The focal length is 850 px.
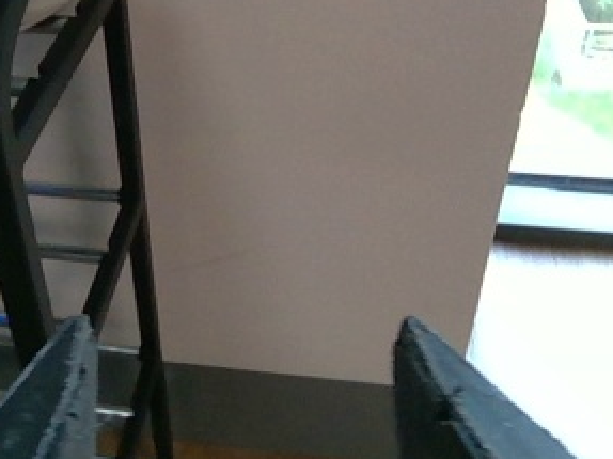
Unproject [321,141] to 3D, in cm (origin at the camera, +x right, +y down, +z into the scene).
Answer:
(0.9, -6.1, 59.4)

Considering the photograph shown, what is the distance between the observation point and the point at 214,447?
0.863 m

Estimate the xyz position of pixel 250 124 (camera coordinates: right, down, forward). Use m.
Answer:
(-0.039, -0.072, 0.582)

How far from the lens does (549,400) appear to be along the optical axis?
3.155 ft

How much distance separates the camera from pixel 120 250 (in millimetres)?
521

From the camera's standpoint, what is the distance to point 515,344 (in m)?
1.020

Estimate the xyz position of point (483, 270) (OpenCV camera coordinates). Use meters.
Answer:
(0.132, 0.029, 0.680)

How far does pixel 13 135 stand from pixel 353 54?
278mm

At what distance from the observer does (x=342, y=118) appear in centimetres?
58.2

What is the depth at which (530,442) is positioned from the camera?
0.082 meters

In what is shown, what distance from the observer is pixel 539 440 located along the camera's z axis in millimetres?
82

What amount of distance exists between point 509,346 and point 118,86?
25.50 inches

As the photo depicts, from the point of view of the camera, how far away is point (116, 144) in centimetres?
53.9

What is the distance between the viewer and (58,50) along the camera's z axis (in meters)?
0.383
